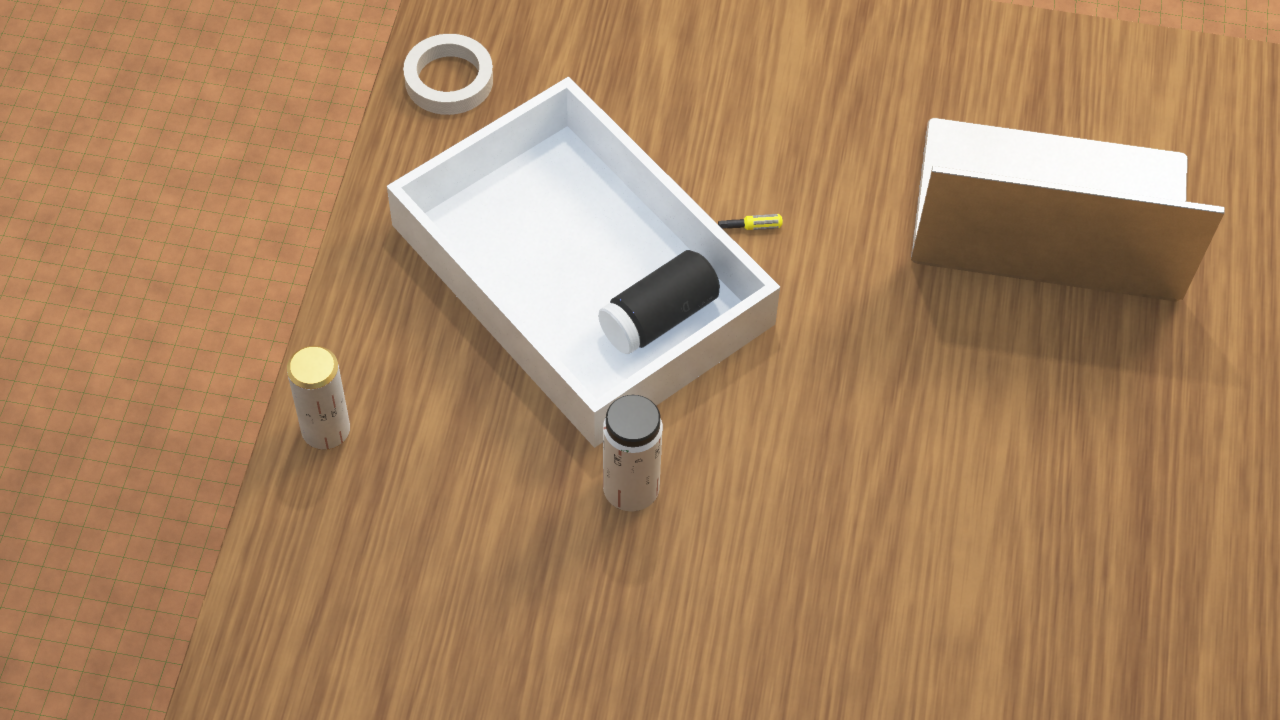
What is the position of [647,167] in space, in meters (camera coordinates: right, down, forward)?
(0.009, -0.220, 2.404)

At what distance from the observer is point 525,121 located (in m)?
2.46

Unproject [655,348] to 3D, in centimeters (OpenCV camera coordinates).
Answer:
(1.7, -1.3, 235.9)

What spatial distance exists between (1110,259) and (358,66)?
1.73 metres

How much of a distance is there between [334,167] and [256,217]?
0.529ft

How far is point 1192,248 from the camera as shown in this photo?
2.30m

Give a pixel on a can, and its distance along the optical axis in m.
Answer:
(318, 397), 2.190 m

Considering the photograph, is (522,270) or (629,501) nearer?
(629,501)

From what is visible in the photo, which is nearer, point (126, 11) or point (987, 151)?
point (987, 151)

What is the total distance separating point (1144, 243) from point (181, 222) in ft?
5.83

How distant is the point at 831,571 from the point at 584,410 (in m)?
0.31

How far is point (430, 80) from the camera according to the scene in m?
2.56

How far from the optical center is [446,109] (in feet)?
8.29

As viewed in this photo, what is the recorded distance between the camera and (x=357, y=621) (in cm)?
217.7

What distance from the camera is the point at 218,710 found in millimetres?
2122

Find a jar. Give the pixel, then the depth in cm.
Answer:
[659,301], 231.9 cm

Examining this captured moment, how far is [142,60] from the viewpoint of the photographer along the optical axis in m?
3.68

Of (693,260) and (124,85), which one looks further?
(124,85)

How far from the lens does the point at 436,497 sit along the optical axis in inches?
88.82
